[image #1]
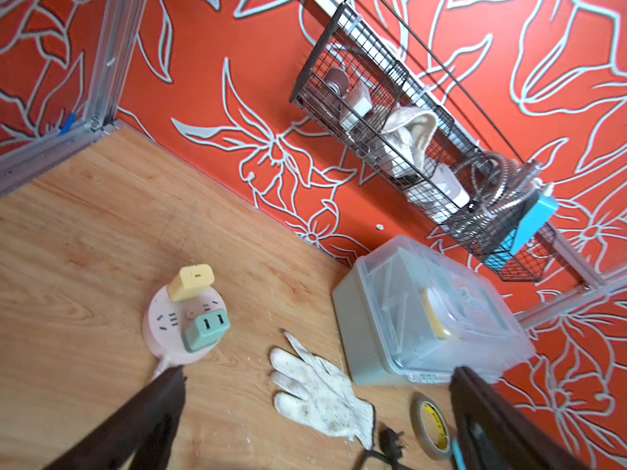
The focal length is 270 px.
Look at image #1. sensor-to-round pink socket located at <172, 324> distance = 0.333 meters
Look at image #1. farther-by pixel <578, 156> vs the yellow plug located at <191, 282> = 0.223 meters
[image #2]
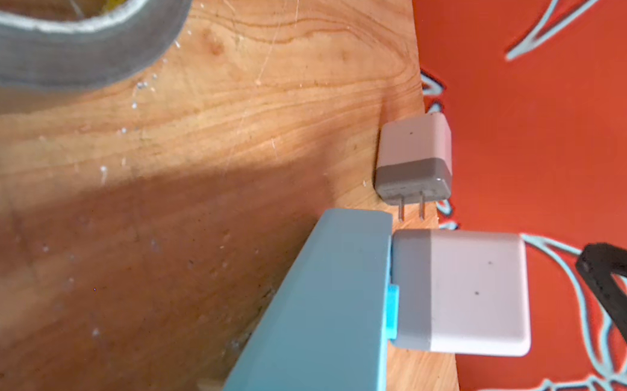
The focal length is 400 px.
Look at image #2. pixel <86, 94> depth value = 0.093 meters
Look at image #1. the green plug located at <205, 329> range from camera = 0.309 meters
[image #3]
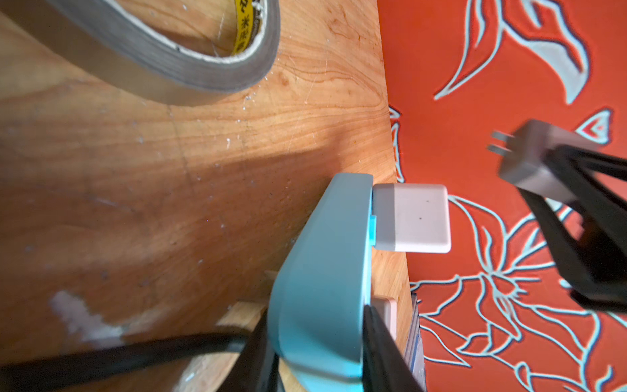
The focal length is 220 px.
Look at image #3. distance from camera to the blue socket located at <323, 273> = 0.082 meters
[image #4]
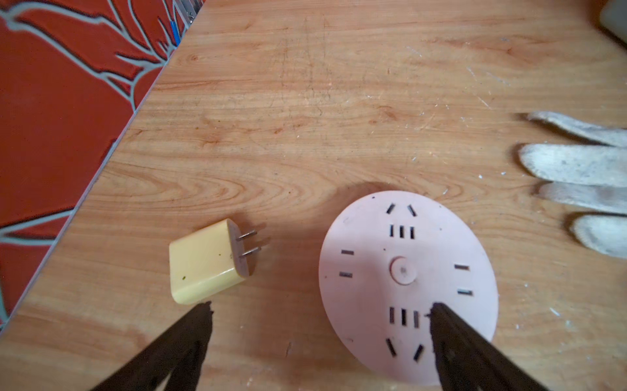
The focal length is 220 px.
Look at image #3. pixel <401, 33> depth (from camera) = 0.388 meters
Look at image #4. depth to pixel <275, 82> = 0.255 meters
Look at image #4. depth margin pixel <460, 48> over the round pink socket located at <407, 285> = 0.129 meters
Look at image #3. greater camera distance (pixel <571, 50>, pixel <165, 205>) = pixel <571, 50>
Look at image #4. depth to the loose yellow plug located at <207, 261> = 0.148 meters
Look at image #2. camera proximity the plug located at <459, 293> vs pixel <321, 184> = the plug located at <459, 293>
